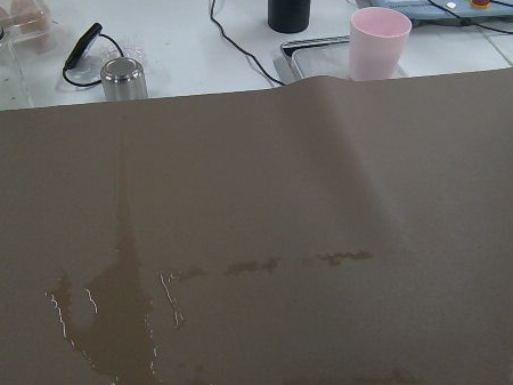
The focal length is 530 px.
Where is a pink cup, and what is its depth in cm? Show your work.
Position in the image: (379, 29)
Edge pixels: (350, 43), (405, 43)
Span in pixels = 405 - 350 = 55 px
True span ≈ 6.7 cm
Depth = focal length * true span / span in pixels = 530 * 6.7 / 55 = 64.6 cm
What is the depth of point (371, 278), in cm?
40.9
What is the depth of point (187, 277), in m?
0.408
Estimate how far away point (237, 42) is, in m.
0.861
